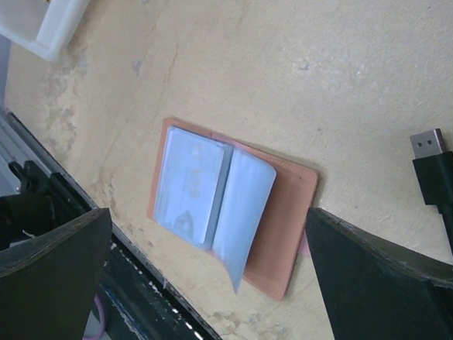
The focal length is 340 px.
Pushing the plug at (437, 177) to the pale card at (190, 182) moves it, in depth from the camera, farther
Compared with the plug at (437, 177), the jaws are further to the left in the image.
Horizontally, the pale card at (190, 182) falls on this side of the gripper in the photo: left
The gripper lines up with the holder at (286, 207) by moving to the right.
